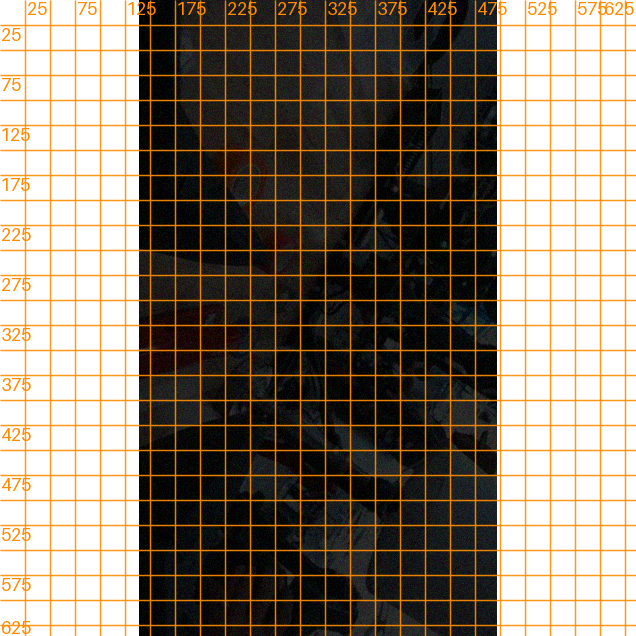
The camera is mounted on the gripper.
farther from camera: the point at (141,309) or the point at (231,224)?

point at (141,309)

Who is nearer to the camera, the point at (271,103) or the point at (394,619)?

point at (271,103)

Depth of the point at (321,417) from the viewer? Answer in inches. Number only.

30.5

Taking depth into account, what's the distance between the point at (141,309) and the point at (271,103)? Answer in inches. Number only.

9.7

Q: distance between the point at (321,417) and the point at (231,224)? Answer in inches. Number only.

29.0

